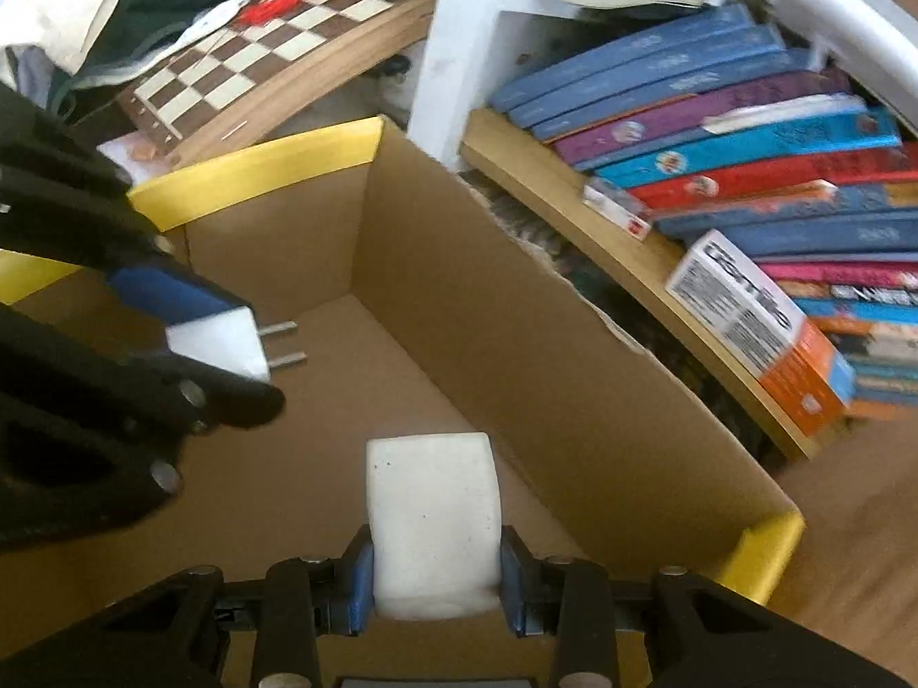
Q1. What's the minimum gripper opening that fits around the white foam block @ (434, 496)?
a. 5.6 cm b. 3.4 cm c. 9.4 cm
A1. b

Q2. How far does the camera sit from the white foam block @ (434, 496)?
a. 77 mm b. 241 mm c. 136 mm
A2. c

